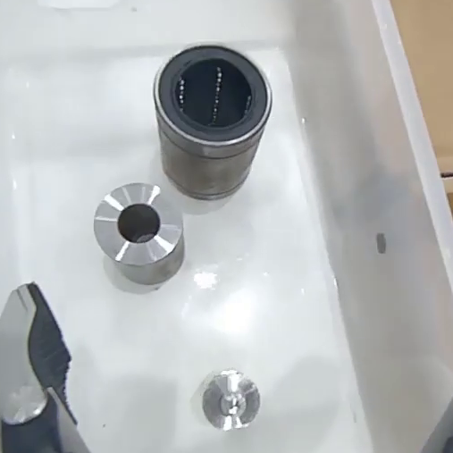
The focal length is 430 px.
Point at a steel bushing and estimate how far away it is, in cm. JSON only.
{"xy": [212, 98], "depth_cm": 21.6}
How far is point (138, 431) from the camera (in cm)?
21.5
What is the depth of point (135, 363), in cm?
22.1
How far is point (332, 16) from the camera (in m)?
0.218
